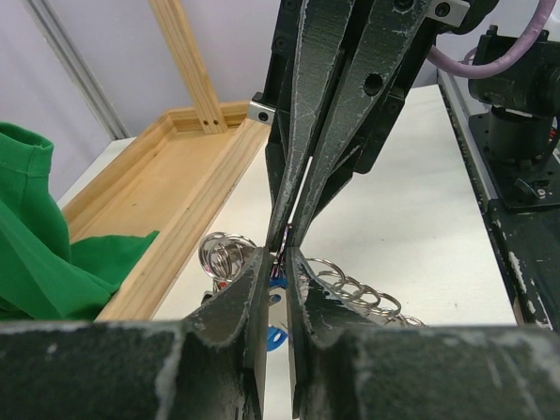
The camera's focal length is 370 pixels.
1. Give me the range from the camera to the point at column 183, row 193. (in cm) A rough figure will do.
About 58 centimeters.
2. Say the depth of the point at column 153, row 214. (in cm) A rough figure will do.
Looks like 56 centimeters.
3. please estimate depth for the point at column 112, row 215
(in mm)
Approximately 585 millimeters.
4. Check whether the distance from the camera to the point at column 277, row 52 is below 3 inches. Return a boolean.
false
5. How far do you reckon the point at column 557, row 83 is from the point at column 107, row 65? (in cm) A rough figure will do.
My estimate is 80 centimeters.
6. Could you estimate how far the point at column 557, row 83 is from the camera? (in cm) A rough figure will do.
The camera is 33 centimeters from the point at column 557, row 83.
